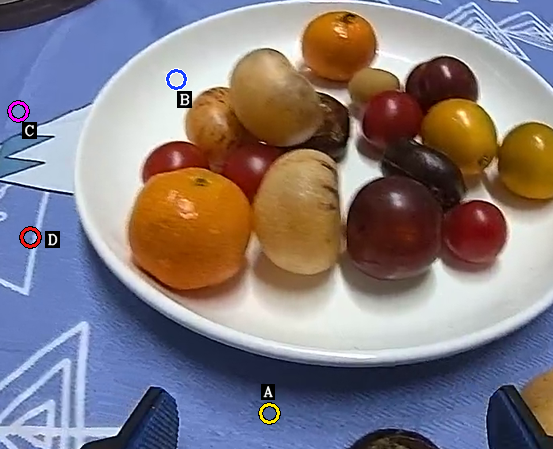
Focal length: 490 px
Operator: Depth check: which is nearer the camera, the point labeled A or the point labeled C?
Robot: the point labeled A
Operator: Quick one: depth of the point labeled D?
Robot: 23cm
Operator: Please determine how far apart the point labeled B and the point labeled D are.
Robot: 12cm
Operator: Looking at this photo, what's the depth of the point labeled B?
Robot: 28cm
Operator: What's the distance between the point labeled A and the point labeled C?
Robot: 27cm
